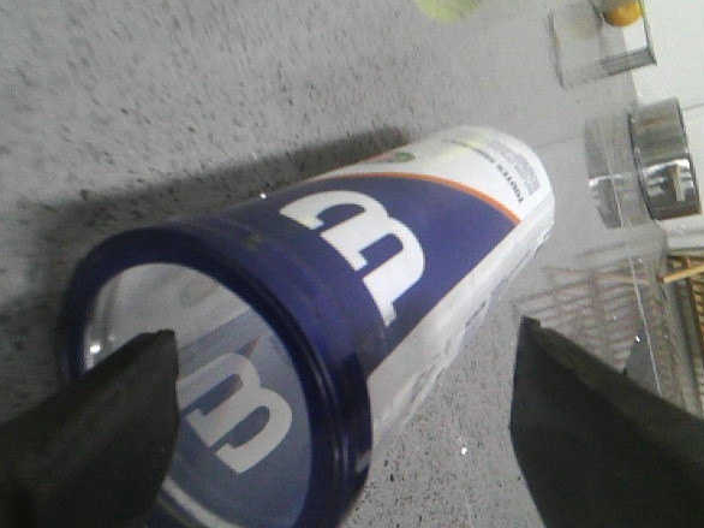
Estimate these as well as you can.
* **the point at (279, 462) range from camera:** 0.134m
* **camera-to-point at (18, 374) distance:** 0.137m
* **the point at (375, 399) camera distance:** 0.116m
